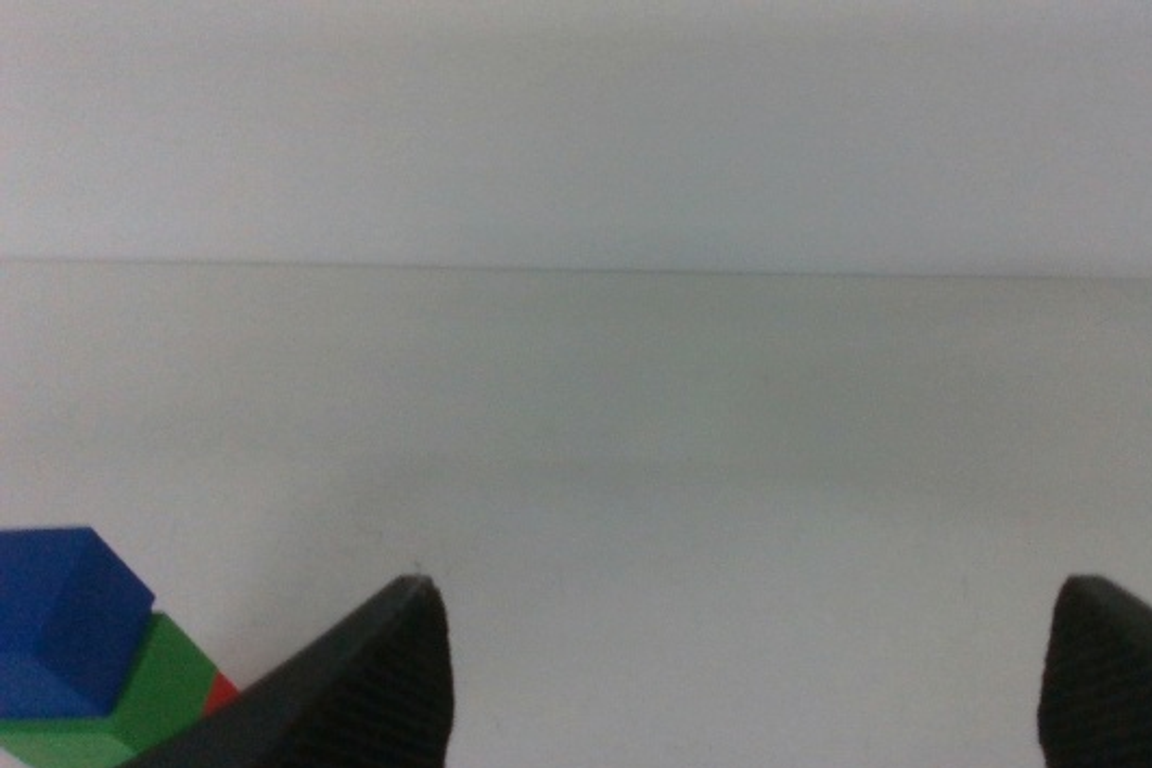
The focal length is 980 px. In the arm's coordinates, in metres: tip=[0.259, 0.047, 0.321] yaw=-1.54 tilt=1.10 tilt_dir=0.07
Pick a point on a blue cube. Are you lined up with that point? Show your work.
Blue cube: at (74, 597)
Where the gripper would land if it went straight down: below the picture
Offset right in the picture ≈ -0.232 m
Offset up in the picture ≈ 0.118 m
Picture right, in the arm's axes = (cos(yaw), sin(yaw)) = (cos(-1.54), sin(-1.54)) = (0.031, -1.000)
Picture up, in the arm's axes = (-sin(yaw), cos(yaw)) = (1.000, 0.031)
Move = offset right × picture right + offset up × picture up = -0.232 × (0.031, -1.000) + 0.118 × (1.000, 0.031) = (0.111, 0.236) m
Target = tip + move = (0.259, 0.047) + (0.111, 0.236) = (0.370, 0.283) m
Distance to move = √(0.111² + 0.236²) = 0.261 m
Lined up (within 0.02 m)? 0.261 ≥ 0.02, so no
